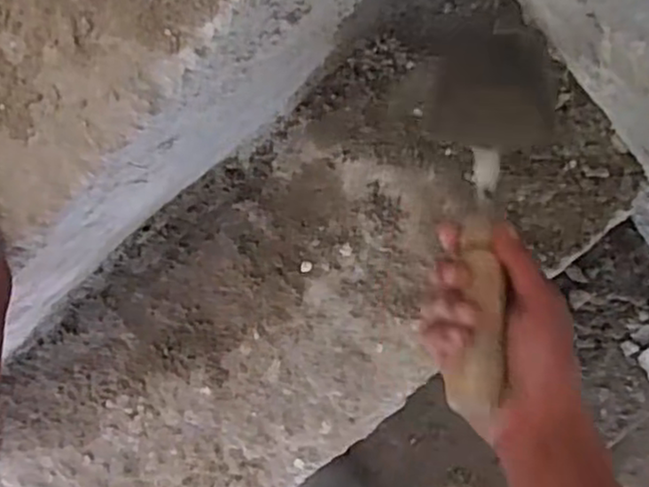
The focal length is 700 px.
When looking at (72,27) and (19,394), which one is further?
(19,394)

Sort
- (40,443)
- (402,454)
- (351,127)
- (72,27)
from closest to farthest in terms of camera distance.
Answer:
(72,27)
(351,127)
(40,443)
(402,454)

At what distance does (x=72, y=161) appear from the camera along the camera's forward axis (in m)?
0.35

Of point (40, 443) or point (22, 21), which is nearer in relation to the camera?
point (22, 21)

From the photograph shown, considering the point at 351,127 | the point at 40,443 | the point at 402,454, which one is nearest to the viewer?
the point at 351,127

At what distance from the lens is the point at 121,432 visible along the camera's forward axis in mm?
635

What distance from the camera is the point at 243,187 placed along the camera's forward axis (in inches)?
23.65

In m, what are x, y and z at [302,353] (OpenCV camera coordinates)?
(-0.019, 0.095, 0.609)

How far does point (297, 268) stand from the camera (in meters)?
0.60

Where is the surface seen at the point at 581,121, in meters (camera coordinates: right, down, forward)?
(0.197, -0.093, 0.534)

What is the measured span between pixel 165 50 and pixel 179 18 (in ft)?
0.05

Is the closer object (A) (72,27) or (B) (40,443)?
(A) (72,27)

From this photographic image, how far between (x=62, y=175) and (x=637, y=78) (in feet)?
0.99

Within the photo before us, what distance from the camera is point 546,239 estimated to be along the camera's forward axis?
1.888ft

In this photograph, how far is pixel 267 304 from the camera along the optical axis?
1.995ft

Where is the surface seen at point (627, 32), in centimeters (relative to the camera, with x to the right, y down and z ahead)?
(14.6, -10.2, 33.6)

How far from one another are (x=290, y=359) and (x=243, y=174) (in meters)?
0.16

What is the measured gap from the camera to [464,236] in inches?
18.43

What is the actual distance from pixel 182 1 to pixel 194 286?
329mm

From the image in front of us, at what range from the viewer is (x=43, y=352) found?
0.64 m

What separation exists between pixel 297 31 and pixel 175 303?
11.27 inches

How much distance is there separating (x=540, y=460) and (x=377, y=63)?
0.33 m

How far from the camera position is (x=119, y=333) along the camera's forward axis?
62.9cm
